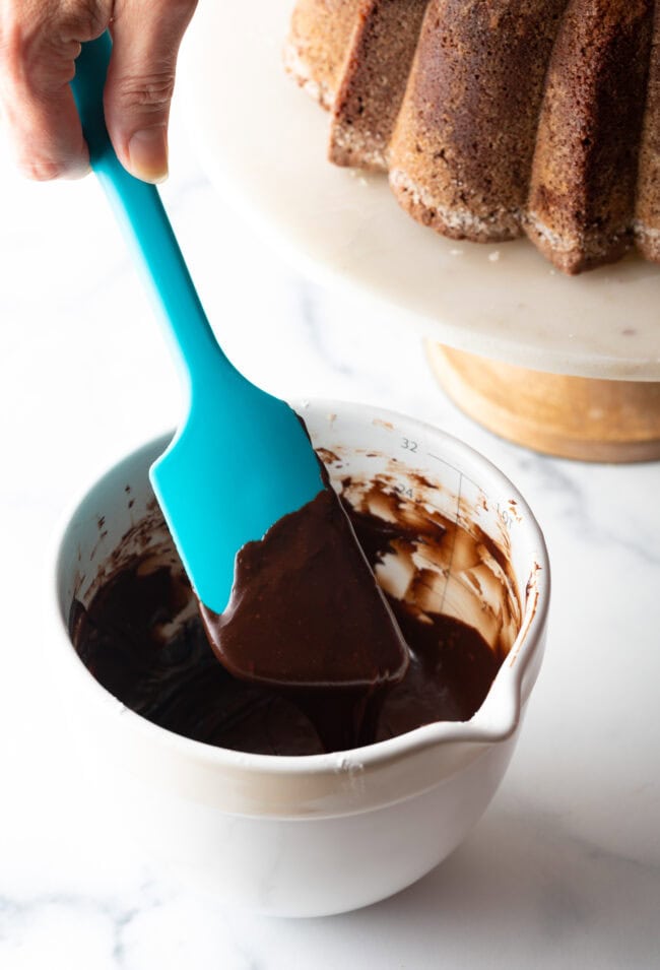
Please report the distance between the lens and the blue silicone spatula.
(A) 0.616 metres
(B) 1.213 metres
(A)
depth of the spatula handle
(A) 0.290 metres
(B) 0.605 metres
(B)
